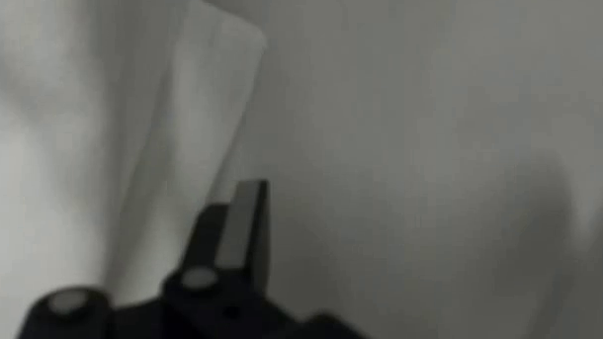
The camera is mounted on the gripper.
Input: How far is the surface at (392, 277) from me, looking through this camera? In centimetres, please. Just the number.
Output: 20.9
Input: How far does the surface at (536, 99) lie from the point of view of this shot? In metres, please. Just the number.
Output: 0.186
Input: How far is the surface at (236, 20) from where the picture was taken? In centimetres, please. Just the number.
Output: 19.1
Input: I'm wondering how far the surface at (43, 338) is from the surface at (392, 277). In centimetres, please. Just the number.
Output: 12.3
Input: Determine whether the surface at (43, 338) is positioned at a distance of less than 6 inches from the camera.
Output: yes
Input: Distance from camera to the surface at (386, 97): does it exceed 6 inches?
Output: yes
